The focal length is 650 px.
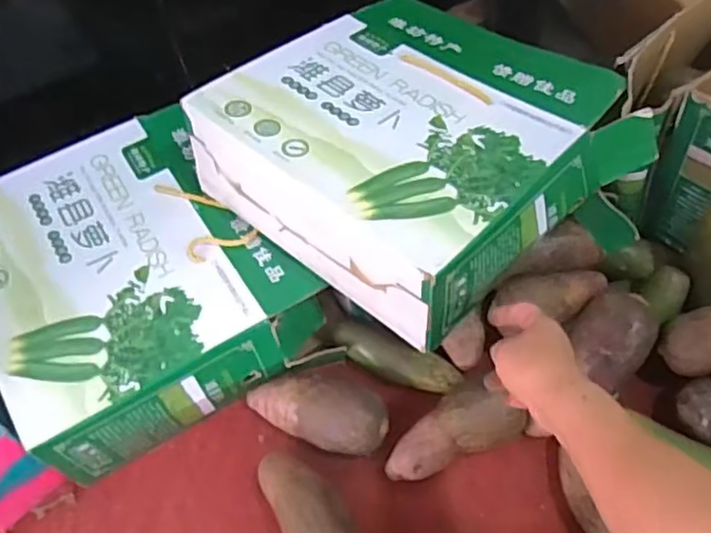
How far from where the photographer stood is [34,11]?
1.051m

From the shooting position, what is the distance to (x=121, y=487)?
766 millimetres

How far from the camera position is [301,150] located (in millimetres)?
660

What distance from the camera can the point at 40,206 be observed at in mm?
820

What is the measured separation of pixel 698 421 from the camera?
67.4 cm

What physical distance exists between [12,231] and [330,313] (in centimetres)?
38.9

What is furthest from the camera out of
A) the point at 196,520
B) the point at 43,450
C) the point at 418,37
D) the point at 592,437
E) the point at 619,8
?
the point at 619,8

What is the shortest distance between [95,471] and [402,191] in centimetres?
46.6

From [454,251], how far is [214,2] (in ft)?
2.391

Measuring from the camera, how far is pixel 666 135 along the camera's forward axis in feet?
2.362

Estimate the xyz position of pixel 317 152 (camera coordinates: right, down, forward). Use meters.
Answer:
(-0.037, -0.115, 0.662)

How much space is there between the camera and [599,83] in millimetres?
707

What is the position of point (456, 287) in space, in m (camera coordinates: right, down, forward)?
(0.097, 0.020, 0.608)

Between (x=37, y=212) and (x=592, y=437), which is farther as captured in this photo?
(x=37, y=212)

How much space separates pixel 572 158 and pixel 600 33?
39.0 centimetres

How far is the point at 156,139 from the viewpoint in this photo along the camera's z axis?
86.7 centimetres

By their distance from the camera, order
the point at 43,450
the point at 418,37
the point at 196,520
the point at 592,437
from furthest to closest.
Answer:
1. the point at 418,37
2. the point at 196,520
3. the point at 43,450
4. the point at 592,437

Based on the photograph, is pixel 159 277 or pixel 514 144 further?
pixel 159 277

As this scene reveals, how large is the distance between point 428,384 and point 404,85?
34.9 centimetres

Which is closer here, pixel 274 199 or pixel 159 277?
pixel 274 199

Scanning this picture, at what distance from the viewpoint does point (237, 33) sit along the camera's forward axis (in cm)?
112.0

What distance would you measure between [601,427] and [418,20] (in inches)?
23.92

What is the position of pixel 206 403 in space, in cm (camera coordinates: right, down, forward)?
(-16.8, 15.7, 75.7)
